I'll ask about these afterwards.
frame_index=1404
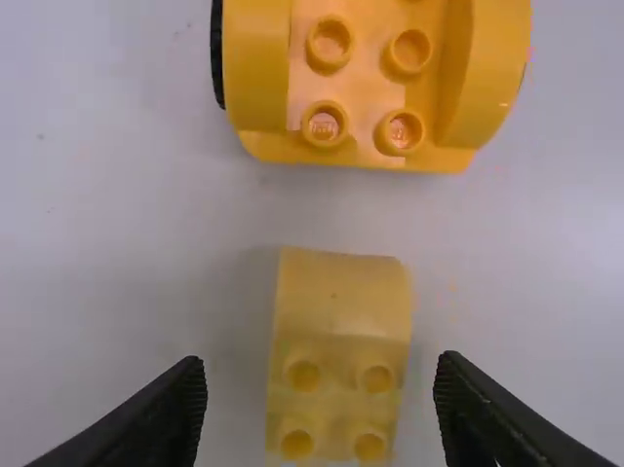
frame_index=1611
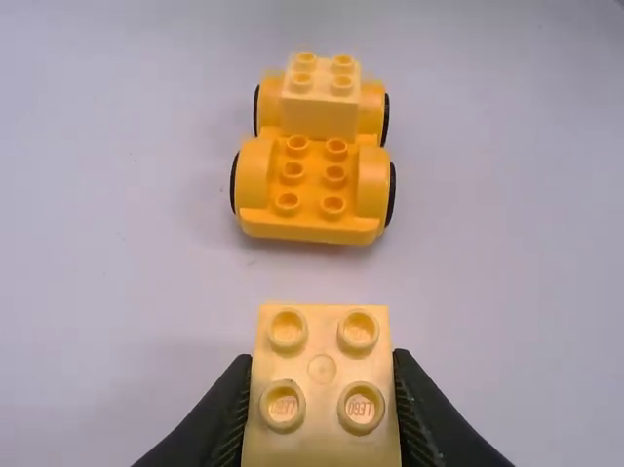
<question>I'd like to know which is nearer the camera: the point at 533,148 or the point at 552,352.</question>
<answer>point at 552,352</answer>
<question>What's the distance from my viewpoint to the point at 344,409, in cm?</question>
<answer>7.8</answer>
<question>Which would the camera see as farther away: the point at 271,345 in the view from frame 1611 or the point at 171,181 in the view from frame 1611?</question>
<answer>point at 171,181 in the view from frame 1611</answer>
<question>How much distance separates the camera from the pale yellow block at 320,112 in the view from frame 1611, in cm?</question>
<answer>15.3</answer>
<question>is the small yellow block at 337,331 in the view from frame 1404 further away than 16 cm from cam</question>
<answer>No</answer>
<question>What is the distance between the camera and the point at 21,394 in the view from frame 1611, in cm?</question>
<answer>11.6</answer>
